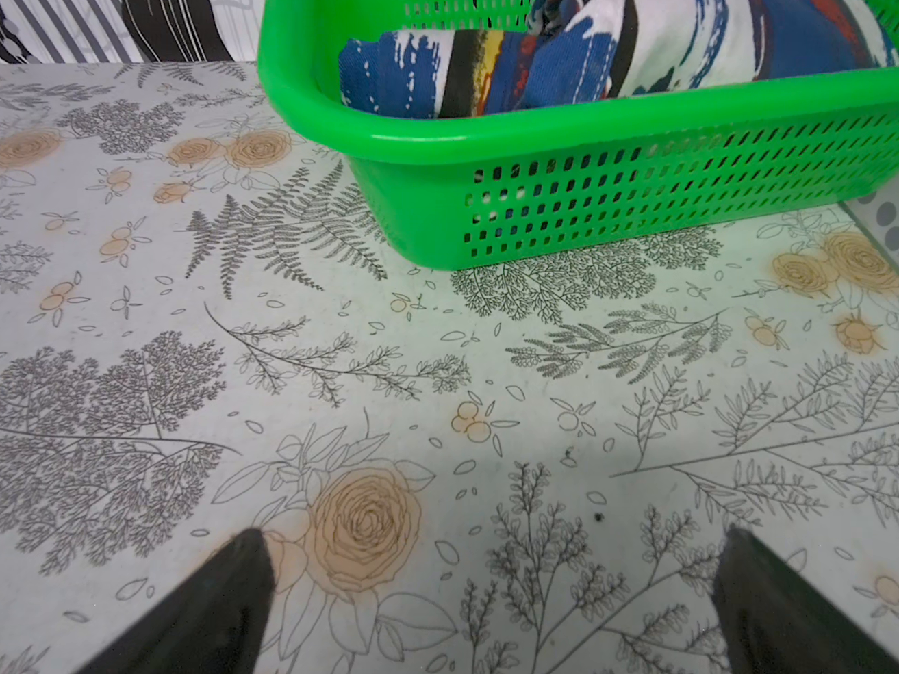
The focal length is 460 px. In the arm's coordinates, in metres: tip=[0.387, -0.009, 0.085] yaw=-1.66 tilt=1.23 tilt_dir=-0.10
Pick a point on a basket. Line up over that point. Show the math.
Basket: pixel (485, 142)
Spot straight below the gripper: (489, 627)
Offset right in the image ≈ -0.005 m
Offset up in the image ≈ 0.103 m
Image right, in the arm's axes = (cos(yaw), sin(yaw)) = (cos(-1.66), sin(-1.66)) = (-0.089, -0.996)
Image up, in the arm's axes = (-sin(yaw), cos(yaw)) = (0.996, -0.089)
Move = offset right · image right + offset up · image up = -0.005 · (-0.089, -0.996) + 0.103 · (0.996, -0.089) = (0.103, -0.004) m
New position = tip + move = (0.387, -0.009) + (0.103, -0.004) = (0.490, -0.013) m
Length of the move = √(0.103² + (-0.004)²) = 0.103 m
Lined up to begin with (within 0.02 m)? 0.103 ≥ 0.02, so no
